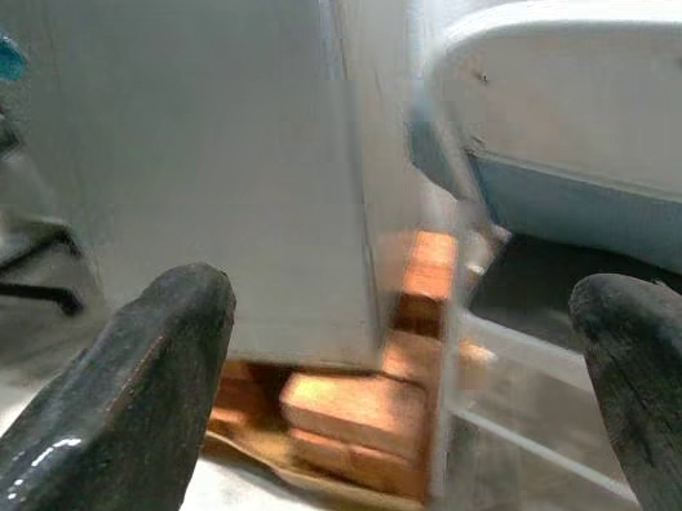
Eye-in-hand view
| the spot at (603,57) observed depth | 0.326 meters |
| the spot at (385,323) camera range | 0.825 meters |
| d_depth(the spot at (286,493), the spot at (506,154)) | 0.396 meters |
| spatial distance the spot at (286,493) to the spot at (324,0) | 0.764 meters |
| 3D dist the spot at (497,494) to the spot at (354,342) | 0.363 meters |
